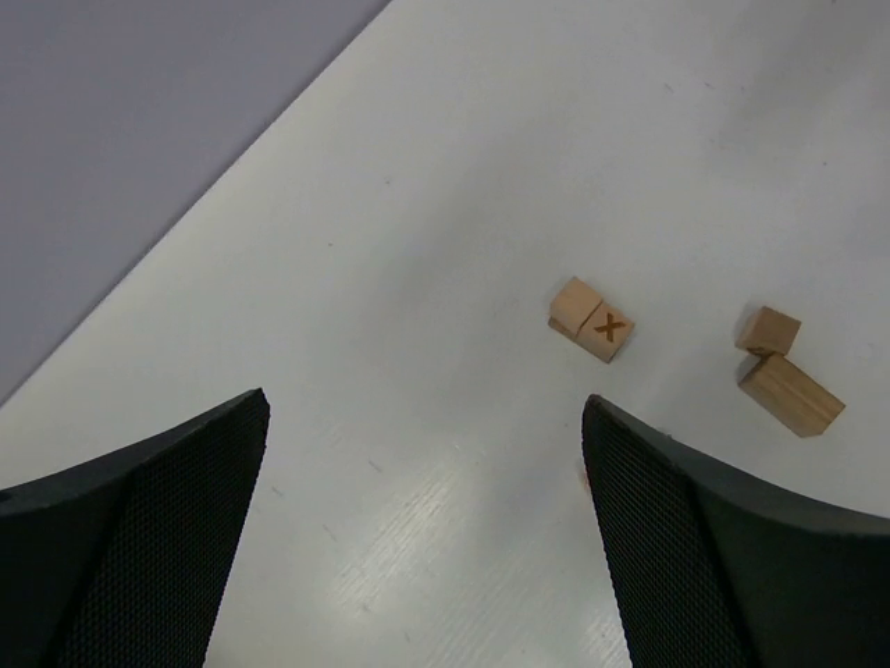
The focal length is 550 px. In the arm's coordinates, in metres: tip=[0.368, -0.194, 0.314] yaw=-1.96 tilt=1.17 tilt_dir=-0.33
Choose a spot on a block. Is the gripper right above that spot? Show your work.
Block: pixel (798, 402)
Where the gripper would land: (492, 467)
Error right in the image ≈ 0.227 m
Error up in the image ≈ 0.043 m
Image right, in the arm's axes = (cos(yaw), sin(yaw)) = (cos(-1.96), sin(-1.96)) = (-0.379, -0.925)
Image up, in the arm's axes = (-sin(yaw), cos(yaw)) = (0.925, -0.379)
Move = error right × image right + error up × image up = 0.227 × (-0.379, -0.925) + 0.043 × (0.925, -0.379) = (-0.046, -0.226) m
New position = tip + move = (0.368, -0.194) + (-0.046, -0.226) = (0.322, -0.420) m
Length of the move = √((-0.046)² + (-0.226)²) = 0.231 m
Lined up (within 0.02 m)? 0.231 ≥ 0.02, so no
